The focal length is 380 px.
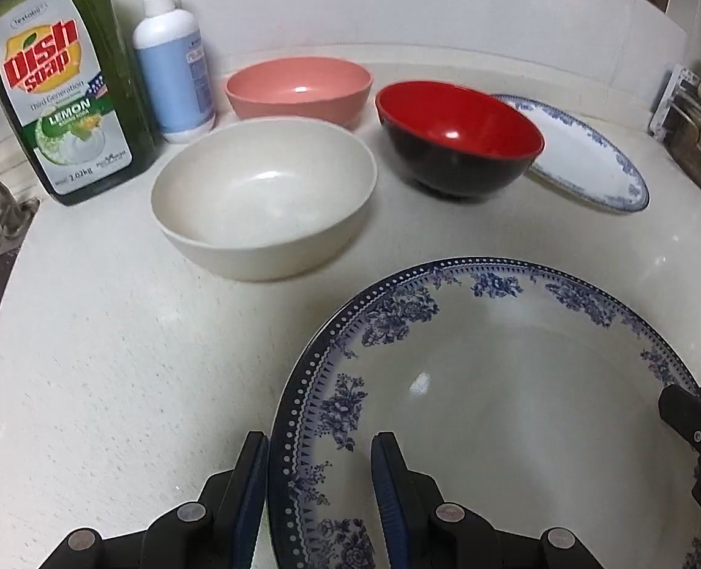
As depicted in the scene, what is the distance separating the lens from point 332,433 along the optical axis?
4.62 inches

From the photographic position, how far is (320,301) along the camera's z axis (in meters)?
0.208

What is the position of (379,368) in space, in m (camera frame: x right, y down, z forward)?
(0.011, 0.031, 0.140)

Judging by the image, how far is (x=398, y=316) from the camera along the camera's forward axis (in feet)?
0.507

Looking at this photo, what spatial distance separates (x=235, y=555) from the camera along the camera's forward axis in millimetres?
60

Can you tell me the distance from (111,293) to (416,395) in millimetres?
196

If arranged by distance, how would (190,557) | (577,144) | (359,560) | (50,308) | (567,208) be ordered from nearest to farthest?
(190,557)
(359,560)
(50,308)
(567,208)
(577,144)

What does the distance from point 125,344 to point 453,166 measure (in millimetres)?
219

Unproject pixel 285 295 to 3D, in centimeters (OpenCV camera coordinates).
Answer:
(-3.6, 0.6, 21.0)

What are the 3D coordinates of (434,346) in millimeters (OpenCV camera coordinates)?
(36, 25, 155)

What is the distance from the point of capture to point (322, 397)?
0.123 metres

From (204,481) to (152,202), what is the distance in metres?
0.147

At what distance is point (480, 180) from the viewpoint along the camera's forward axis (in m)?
0.225

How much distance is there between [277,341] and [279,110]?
180mm

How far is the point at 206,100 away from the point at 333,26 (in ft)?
0.508

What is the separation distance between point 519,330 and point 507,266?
0.104 feet

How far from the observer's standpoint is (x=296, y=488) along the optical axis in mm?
101

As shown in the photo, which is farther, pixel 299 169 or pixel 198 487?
pixel 299 169

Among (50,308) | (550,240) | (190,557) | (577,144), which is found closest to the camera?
(190,557)

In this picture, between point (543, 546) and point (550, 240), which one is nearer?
point (543, 546)

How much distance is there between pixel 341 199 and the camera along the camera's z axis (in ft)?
0.788

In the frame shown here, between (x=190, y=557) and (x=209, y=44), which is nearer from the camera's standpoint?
(x=190, y=557)

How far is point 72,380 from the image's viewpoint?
16.9cm
